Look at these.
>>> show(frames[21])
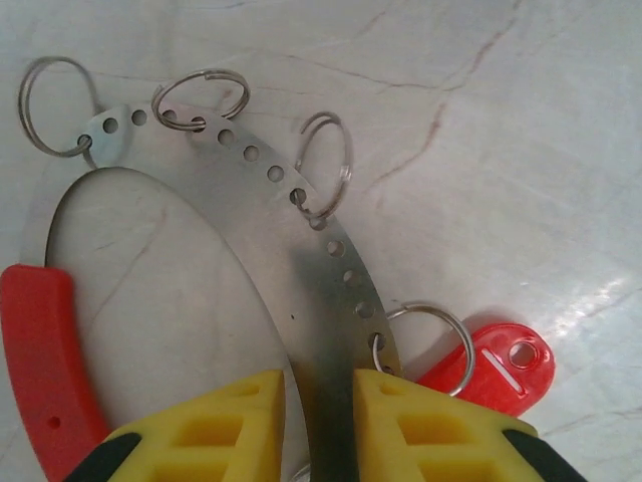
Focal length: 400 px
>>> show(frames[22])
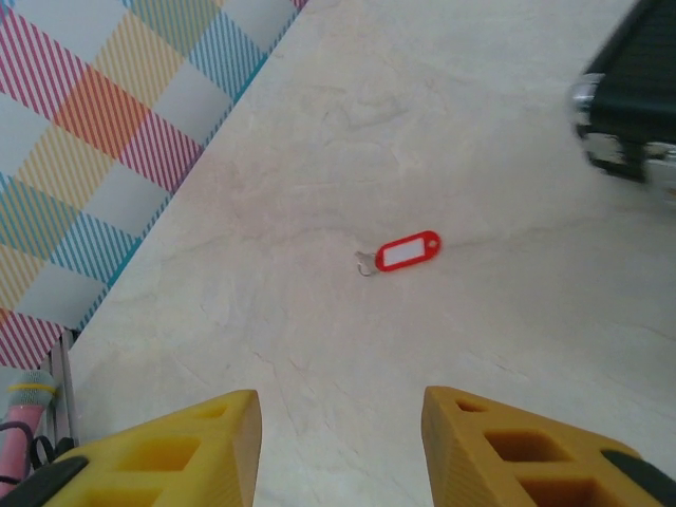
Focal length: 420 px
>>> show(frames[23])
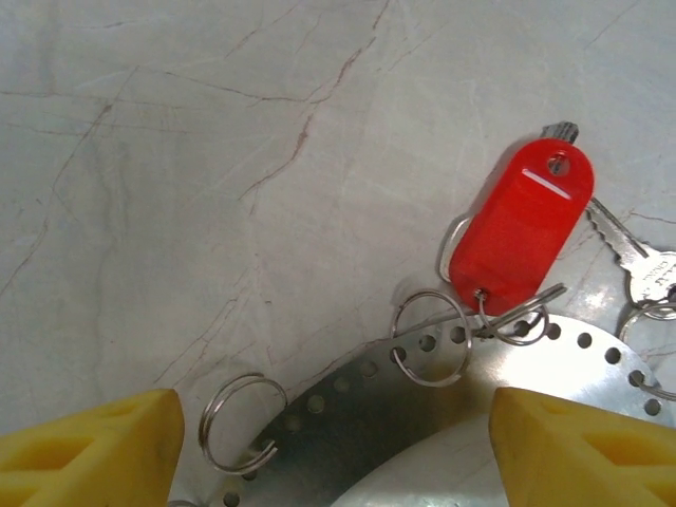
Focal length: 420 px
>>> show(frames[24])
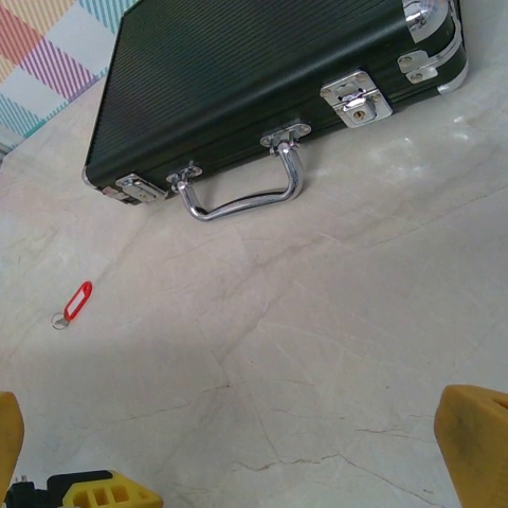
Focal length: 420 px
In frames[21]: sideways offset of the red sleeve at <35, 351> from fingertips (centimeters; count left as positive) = 7.3
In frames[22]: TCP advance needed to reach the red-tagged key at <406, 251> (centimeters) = 18.5
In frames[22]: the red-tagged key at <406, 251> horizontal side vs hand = right
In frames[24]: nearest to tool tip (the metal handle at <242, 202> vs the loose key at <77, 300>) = metal handle
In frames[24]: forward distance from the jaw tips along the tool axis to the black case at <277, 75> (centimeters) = 18.9
